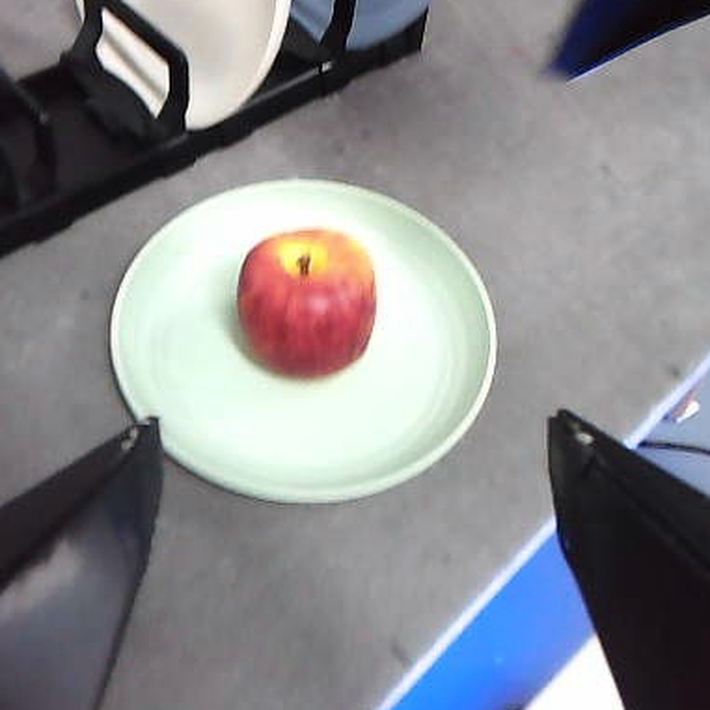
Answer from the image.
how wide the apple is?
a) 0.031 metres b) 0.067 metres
b
